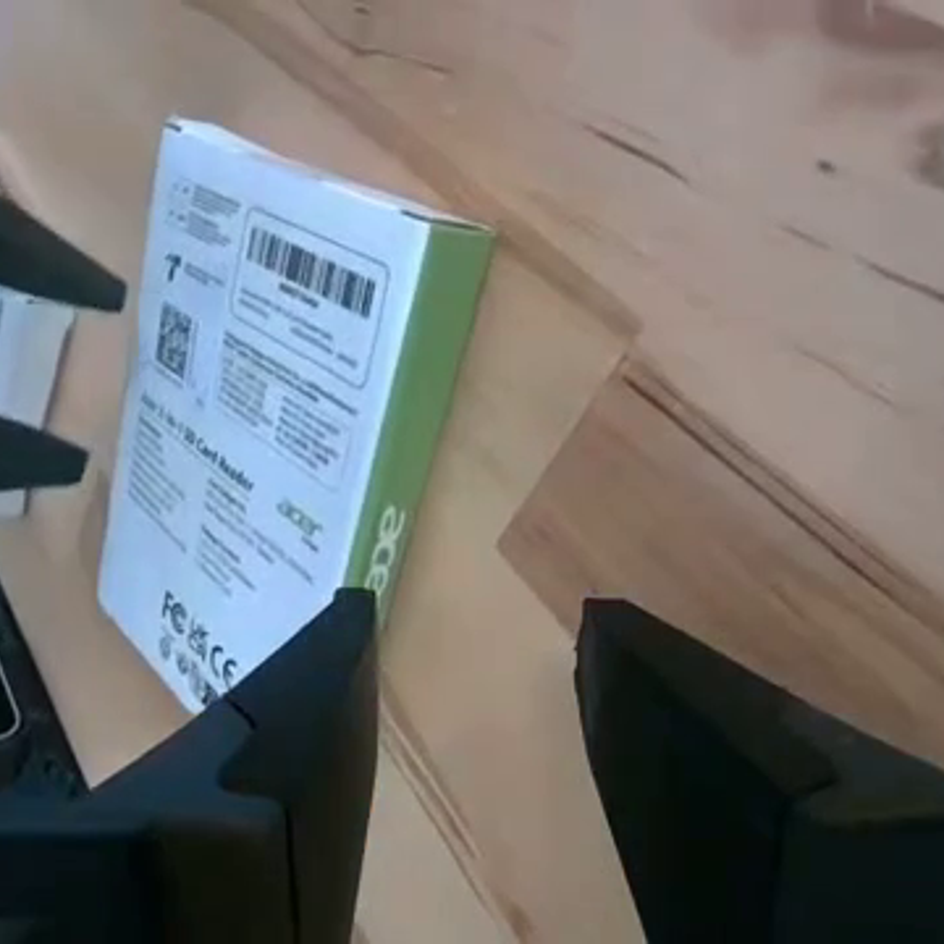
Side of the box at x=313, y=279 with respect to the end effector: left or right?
In the photo, the box at x=313, y=279 is found to the left of the gripper.
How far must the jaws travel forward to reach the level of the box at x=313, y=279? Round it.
Counting only the direction the gripper points, the box at x=313, y=279 is ahead of the jaw tips by 5cm.
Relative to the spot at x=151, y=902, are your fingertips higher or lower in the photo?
The fingertips are higher in the photo.
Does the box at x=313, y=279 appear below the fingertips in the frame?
No.
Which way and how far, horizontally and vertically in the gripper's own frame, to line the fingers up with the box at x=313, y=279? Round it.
The sideways and vertical offset from the gripper's axis to the box at x=313, y=279 is 3cm to the left and 4cm up.
